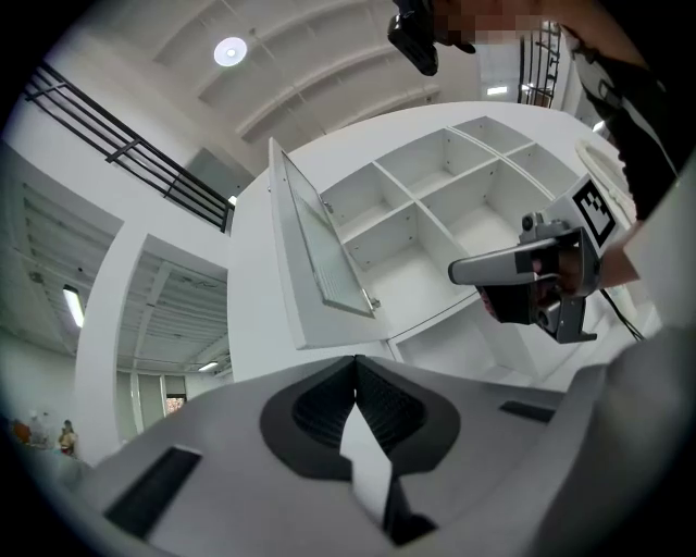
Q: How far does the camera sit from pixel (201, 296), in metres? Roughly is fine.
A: approximately 1.64 metres
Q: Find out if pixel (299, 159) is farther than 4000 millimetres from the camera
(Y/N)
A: N
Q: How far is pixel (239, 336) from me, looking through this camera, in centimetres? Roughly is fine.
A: approximately 97 centimetres
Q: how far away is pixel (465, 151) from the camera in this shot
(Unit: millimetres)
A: approximately 529 millimetres
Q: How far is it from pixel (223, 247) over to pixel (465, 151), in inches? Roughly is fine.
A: approximately 79 inches
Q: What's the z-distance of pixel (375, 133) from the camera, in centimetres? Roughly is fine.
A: approximately 111 centimetres
